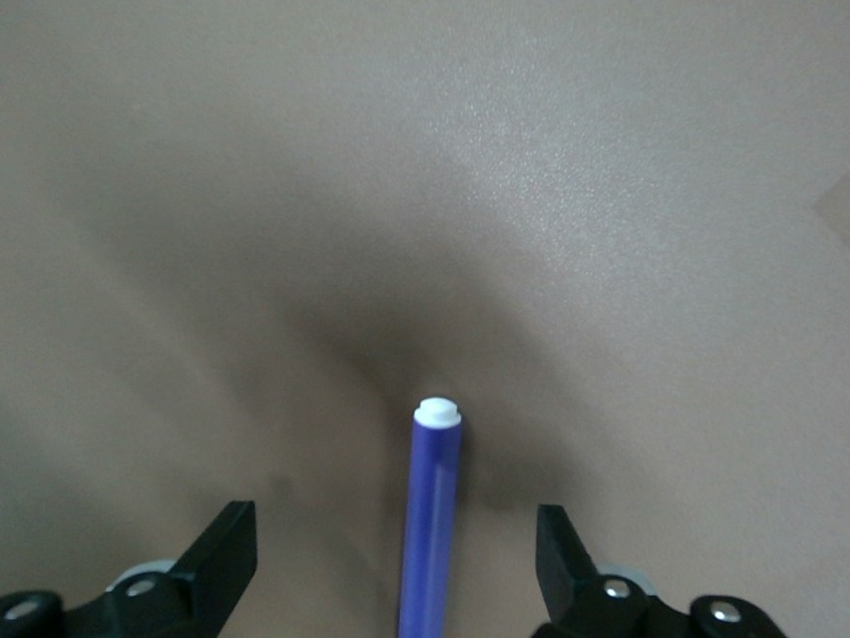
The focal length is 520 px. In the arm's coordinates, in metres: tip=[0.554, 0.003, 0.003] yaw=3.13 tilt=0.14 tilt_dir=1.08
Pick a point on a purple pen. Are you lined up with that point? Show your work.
Purple pen: pixel (433, 519)
Going straight down, the gripper lands at: (401, 499)
Gap right in the picture ≈ 0.011 m
Gap up in the picture ≈ 0.001 m
Picture right, in the arm's axes = (cos(yaw), sin(yaw)) = (cos(3.13), sin(3.13)) = (-1.000, 0.012)
Picture up, in the arm's axes = (-sin(yaw), cos(yaw)) = (-0.012, -1.000)
Move = gap right × picture right + gap up × picture up = 0.011 × (-1.000, 0.012) + 0.001 × (-0.012, -1.000) = (-0.011, -0.001) m
New position = tip + move = (0.554, 0.003) + (-0.011, -0.001) = (0.543, 0.002) m
Distance to move = √((-0.011)² + (-0.001)²) = 0.011 m
Lined up (within 0.02 m)? 0.011 < 0.02, so yes
